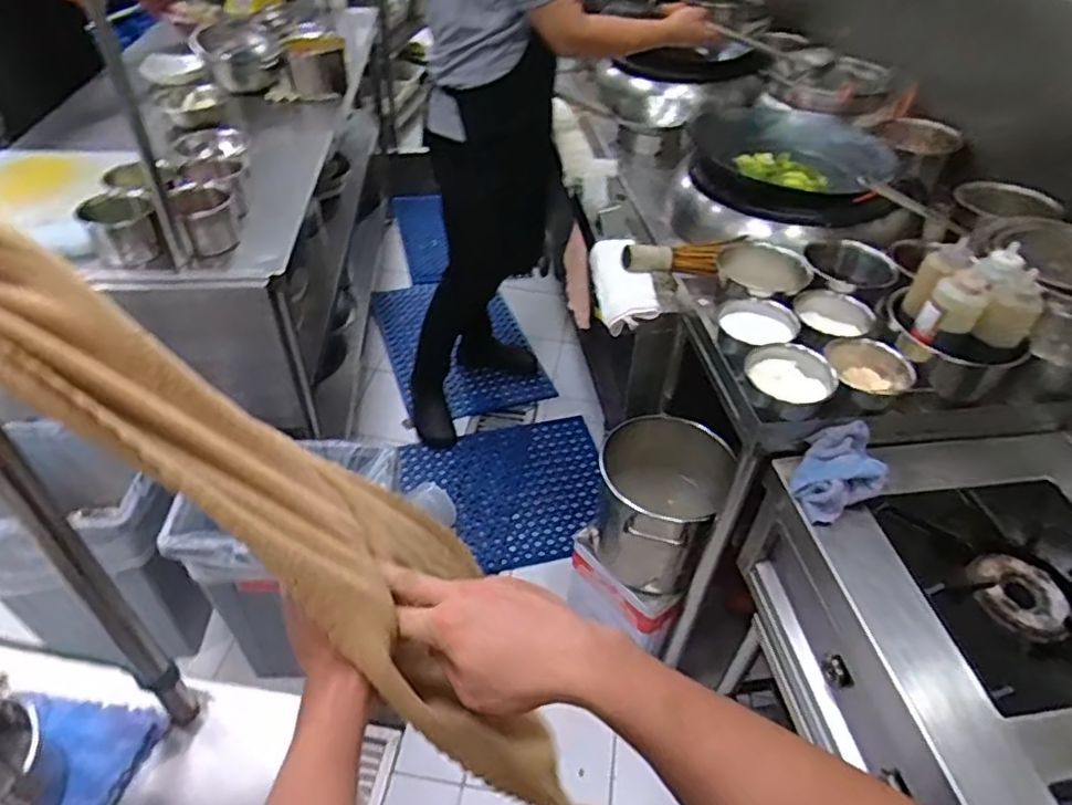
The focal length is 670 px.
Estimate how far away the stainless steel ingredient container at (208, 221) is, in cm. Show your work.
Edges: (193, 184), (218, 256)
True span ≈ 13.9 cm
Span in pixels = √((218 - 193)² + (256 - 184)²) = 76 px
Depth = focal length × true span / span in pixels = 670 × 13.9 / 76 = 122.5 cm
